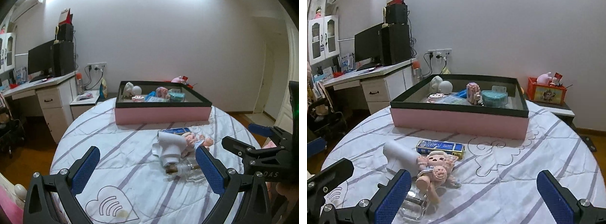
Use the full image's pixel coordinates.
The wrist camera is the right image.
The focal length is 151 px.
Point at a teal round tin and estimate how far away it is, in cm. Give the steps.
Location: (494, 98)
Edges: (482, 98), (507, 99)
Apparent size = sqrt((507 - 482)**2 + (99 - 98)**2) = 25 px
Real size ~ 6.3 cm
Distance from the camera = focal length * real size / apparent size = 151 * 6.3 / 25 = 38.1 cm
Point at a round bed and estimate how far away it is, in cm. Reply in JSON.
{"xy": [525, 169], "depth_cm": 21.1}
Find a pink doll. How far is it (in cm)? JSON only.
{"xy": [437, 169], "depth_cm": 15.4}
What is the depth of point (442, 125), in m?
0.29
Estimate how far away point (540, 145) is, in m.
0.26
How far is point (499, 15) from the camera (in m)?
1.03
